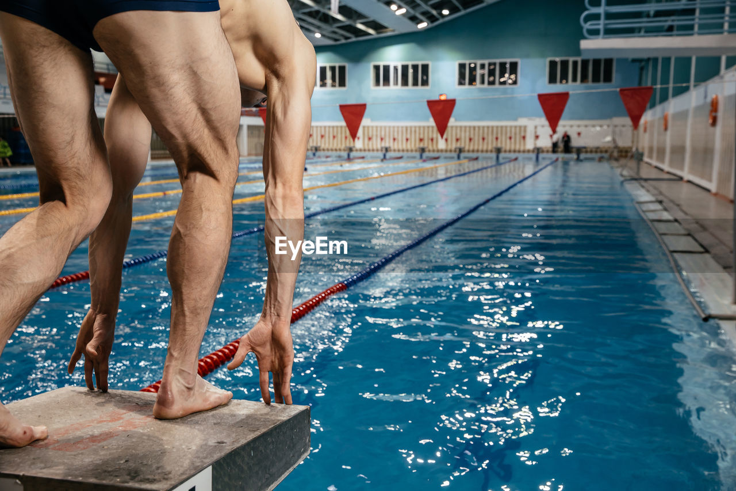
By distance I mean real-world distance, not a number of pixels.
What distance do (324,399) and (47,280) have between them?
1391 millimetres

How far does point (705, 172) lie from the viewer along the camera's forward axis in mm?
10750

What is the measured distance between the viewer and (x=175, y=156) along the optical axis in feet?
4.22

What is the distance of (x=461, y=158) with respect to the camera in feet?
89.9

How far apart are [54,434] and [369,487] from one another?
88 centimetres

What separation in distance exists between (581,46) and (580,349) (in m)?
9.14

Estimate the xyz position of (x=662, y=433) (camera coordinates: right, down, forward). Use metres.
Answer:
(1.00, 0.64, 2.03)

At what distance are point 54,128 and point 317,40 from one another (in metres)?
30.7

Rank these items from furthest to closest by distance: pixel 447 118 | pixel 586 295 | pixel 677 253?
pixel 447 118, pixel 677 253, pixel 586 295

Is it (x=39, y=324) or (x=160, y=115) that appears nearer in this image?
(x=160, y=115)

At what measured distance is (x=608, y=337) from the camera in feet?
10.1

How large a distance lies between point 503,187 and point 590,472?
10992 mm

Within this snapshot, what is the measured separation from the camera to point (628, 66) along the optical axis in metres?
26.5

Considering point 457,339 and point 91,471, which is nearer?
point 91,471

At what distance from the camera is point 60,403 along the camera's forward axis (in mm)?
1406

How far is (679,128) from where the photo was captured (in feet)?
45.9

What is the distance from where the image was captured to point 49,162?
1184 mm

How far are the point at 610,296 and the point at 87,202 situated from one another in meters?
3.46

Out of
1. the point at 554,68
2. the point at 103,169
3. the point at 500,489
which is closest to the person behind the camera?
the point at 103,169

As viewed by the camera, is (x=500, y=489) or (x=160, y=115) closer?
(x=160, y=115)

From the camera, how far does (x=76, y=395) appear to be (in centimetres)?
148

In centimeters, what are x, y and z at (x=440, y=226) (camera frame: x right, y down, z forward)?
(85, -22, 697)

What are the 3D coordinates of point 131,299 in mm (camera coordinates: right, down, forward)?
(-1503, 340, 3805)
